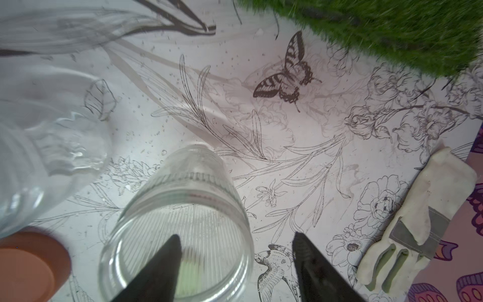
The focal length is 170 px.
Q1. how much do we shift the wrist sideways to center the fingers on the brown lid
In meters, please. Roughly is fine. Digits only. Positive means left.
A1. 0.22

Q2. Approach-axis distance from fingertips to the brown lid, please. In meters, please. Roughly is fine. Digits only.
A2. 0.05

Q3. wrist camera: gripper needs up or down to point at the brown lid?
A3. down

